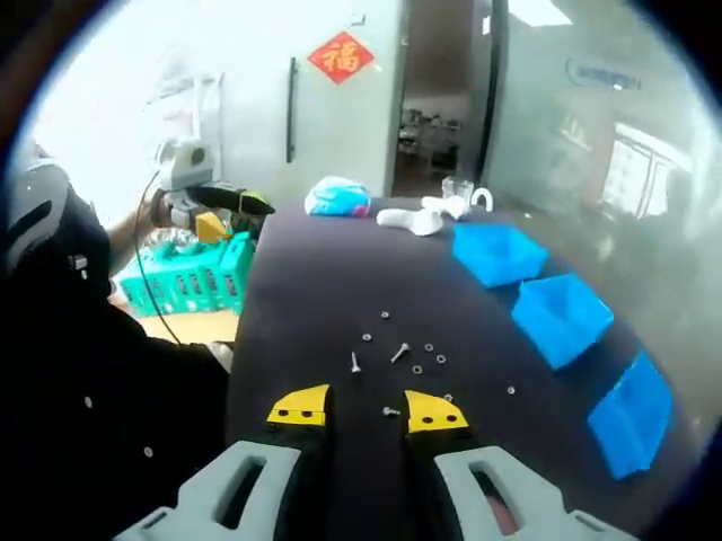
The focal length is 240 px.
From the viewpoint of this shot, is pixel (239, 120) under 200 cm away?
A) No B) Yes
B
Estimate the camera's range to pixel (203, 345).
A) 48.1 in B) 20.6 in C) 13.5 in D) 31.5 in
C
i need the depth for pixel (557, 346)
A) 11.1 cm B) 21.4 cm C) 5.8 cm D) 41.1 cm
B
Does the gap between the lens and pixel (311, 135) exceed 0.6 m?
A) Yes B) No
A
